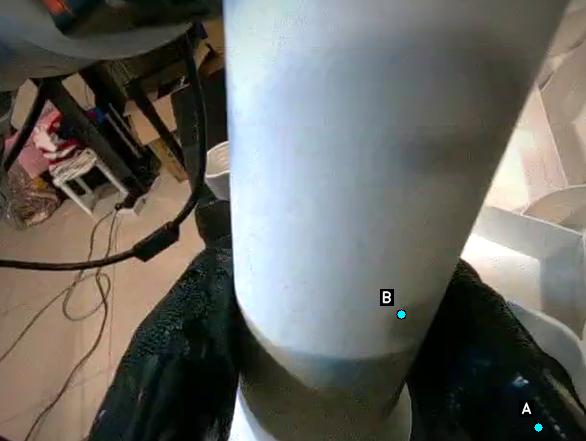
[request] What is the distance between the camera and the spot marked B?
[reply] 6.5 cm
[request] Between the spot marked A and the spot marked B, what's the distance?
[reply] 2.5 cm
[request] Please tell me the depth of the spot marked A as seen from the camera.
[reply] 5.6 cm
